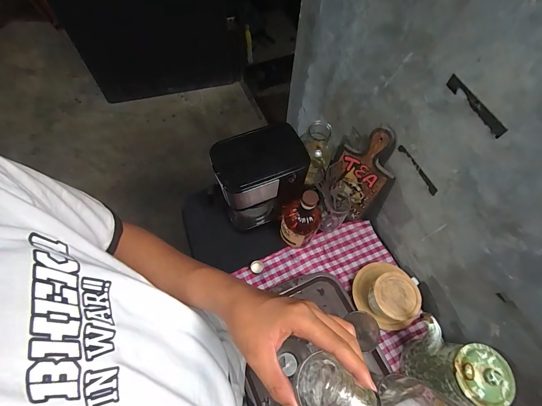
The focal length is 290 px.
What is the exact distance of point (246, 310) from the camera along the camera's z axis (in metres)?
0.285

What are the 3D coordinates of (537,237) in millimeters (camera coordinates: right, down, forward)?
(395, 51, 440)

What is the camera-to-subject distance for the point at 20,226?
205mm

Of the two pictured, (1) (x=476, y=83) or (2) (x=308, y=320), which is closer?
(2) (x=308, y=320)

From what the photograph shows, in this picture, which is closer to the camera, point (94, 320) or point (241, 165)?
point (94, 320)

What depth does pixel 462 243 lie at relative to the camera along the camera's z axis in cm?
57.8

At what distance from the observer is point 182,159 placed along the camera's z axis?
6.480 ft

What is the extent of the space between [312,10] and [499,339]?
89.0 cm

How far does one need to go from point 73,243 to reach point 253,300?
16.7cm

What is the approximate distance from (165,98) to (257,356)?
2043 millimetres

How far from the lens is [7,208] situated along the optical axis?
20.0 centimetres

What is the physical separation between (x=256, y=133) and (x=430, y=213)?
16.22 inches

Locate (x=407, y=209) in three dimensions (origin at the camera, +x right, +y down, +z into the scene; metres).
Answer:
(0.324, 0.014, 0.697)

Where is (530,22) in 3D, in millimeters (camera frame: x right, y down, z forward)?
(317, -221, 355)

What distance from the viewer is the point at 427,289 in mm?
727

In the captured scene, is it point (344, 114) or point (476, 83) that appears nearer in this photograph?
point (476, 83)

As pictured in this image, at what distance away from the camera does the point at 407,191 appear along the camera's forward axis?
2.206 ft

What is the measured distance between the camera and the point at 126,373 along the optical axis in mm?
222

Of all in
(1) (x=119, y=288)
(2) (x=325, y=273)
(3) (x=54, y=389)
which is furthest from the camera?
(2) (x=325, y=273)

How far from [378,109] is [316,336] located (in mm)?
577

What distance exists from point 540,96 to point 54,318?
0.555 metres

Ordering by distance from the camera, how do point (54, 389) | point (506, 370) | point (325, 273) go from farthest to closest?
point (325, 273) > point (506, 370) > point (54, 389)

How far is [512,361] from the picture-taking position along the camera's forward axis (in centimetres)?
56.2
